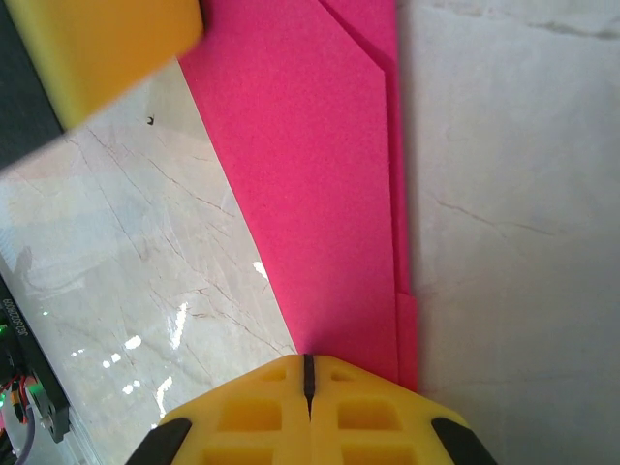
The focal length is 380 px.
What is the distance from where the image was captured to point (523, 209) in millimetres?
56

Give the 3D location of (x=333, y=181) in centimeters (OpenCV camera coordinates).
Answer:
(0.6, -1.0, 7.4)

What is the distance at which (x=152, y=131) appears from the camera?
118 mm

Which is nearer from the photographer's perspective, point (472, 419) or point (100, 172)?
point (472, 419)

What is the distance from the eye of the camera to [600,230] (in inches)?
1.97

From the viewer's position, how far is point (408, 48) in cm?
6.0

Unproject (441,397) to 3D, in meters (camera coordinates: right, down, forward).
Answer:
(0.026, 0.032, 0.073)

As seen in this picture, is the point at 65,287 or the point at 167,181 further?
the point at 65,287

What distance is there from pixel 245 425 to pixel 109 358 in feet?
0.546

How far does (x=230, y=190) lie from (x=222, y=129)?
0.051 ft

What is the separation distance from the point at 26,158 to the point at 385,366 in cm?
8.1

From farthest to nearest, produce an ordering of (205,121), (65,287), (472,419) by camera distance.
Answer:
(65,287) > (205,121) > (472,419)

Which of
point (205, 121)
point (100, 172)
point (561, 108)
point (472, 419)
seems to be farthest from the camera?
point (100, 172)

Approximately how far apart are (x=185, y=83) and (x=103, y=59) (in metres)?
0.031

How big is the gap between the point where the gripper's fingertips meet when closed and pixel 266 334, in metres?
0.019

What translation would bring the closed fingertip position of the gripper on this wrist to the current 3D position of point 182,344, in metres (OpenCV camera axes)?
(-0.047, 0.006, 0.048)

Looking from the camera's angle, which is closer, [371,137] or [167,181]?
[371,137]

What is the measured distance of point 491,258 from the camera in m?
0.060

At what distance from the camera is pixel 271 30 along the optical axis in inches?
2.91

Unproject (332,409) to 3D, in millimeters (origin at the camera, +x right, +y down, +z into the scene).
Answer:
(5, 31, 66)

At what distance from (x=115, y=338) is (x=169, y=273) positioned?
8.3 cm

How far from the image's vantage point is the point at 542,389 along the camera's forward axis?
60 millimetres

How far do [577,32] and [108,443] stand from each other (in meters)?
0.314

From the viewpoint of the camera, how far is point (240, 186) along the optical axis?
9.6 centimetres

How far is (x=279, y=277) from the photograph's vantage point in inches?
3.70

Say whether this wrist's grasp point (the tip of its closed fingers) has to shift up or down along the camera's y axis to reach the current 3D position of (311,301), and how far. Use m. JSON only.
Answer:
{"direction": "up", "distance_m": 0.019}

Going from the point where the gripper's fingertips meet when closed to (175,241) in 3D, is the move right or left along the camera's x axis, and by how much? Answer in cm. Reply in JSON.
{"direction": "left", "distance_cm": 4.4}
